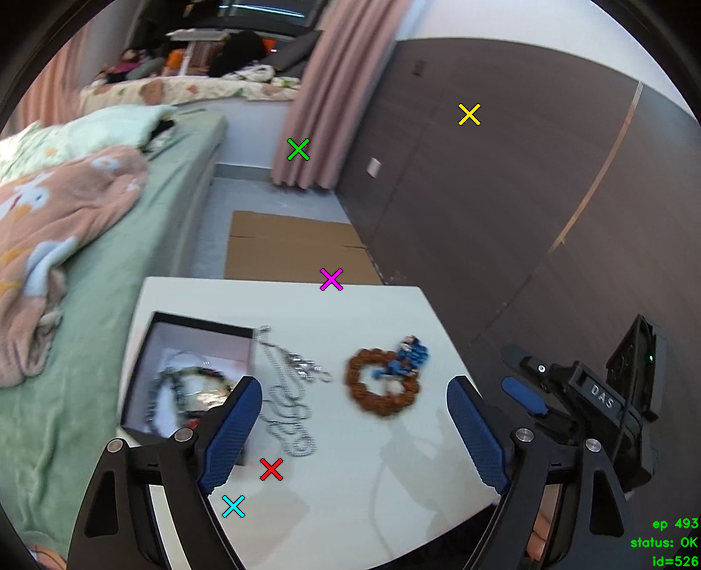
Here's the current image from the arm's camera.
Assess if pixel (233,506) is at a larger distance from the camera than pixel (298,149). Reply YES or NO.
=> NO
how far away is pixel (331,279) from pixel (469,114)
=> About 34 inches, straight-line.
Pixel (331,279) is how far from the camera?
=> Pixel (331,279) sits about 44 inches away.
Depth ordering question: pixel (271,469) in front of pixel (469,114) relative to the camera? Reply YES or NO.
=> YES
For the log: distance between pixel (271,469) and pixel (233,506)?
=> About 2 inches.
